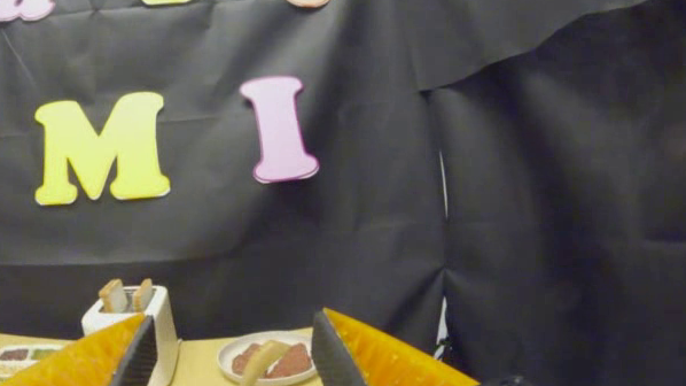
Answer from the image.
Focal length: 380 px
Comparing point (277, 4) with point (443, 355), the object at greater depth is point (443, 355).
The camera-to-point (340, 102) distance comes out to 1.011 metres.
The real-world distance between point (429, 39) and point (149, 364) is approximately 1.152 metres.
